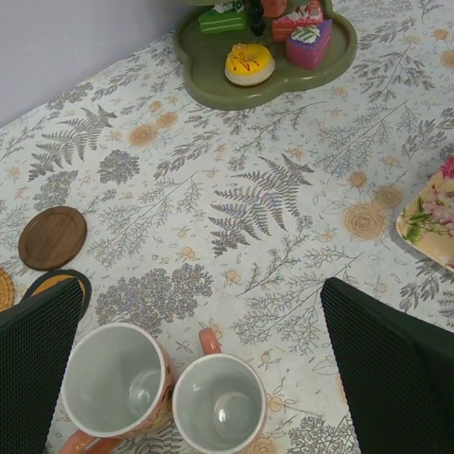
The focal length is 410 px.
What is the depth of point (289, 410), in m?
0.357
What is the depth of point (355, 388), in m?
0.119
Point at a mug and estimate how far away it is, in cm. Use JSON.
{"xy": [219, 392], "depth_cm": 35.2}
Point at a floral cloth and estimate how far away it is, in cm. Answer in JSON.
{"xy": [241, 203], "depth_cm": 47.7}
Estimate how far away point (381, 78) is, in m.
0.533
